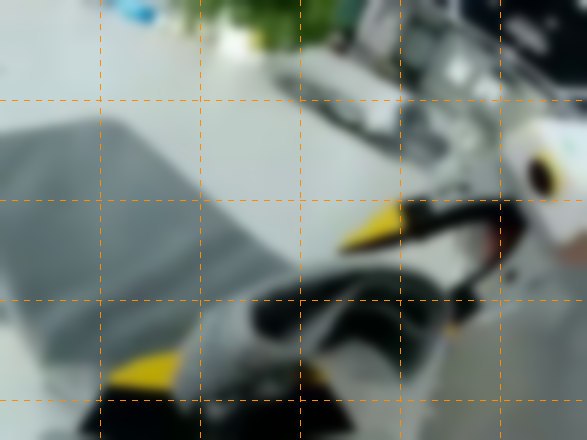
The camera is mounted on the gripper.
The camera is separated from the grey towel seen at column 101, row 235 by 0.22 metres.
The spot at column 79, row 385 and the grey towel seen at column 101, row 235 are 0.11 metres apart.
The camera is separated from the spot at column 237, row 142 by 0.42 metres.
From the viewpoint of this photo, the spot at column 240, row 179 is 0.36 metres away.
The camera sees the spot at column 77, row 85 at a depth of 0.36 metres.
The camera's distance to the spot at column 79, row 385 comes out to 0.14 metres.
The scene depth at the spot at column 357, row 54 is 3.01 metres.
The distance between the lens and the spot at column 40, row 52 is 0.39 metres.
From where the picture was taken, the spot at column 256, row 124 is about 0.49 metres away.
